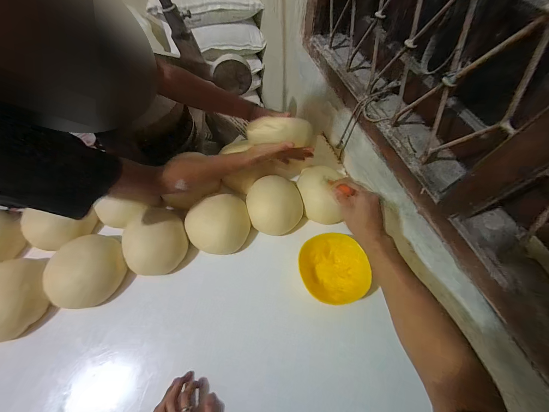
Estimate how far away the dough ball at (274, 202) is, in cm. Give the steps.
Edges: (275, 175), (275, 236)
Actual size: about 15.9 cm
Size in pixels = 236 - 175 = 61 px
Focal length: about 230 px
Distance = focal length * actual size / size in pixels = 230 * 15.9 / 61 = 60.0 cm
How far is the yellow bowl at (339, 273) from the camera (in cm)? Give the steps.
Edges: (298, 268), (371, 268)
Actual size: about 17.3 cm
Size in pixels = 371 - 298 = 73 px
Distance = focal length * actual size / size in pixels = 230 * 17.3 / 73 = 54.5 cm
